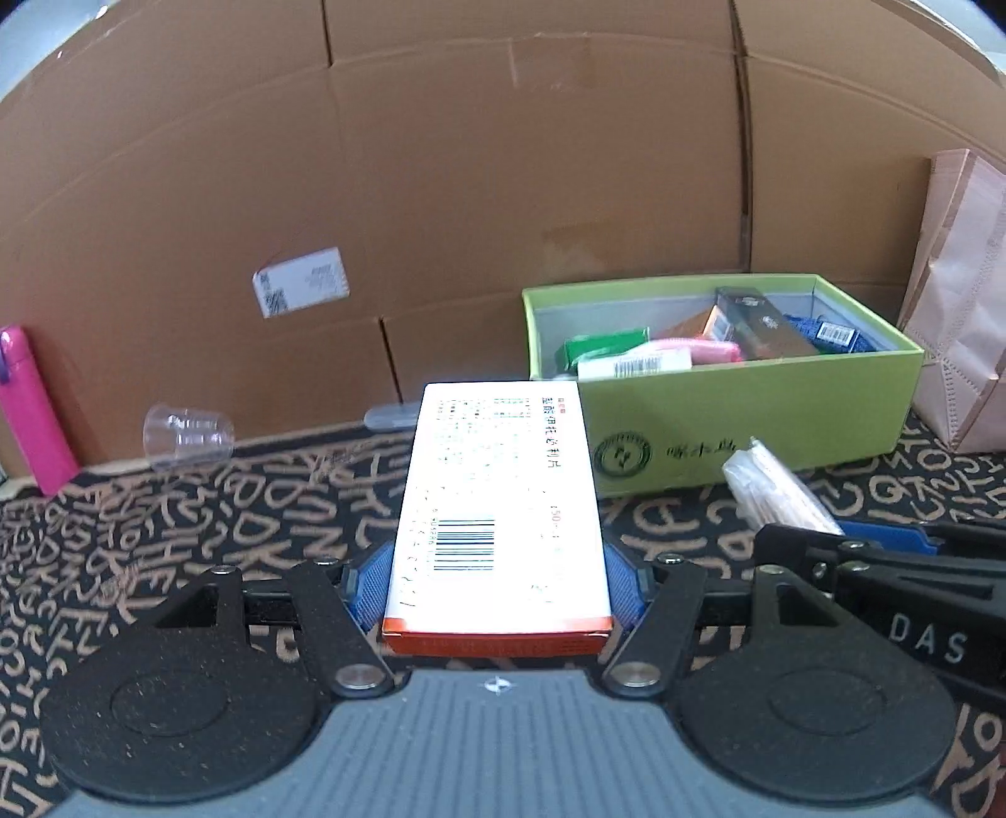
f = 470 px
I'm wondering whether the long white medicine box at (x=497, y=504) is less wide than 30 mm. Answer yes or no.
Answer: no
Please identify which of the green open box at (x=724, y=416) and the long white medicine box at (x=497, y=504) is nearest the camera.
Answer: the long white medicine box
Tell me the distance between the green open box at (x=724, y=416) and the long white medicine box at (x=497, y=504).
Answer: 172 mm
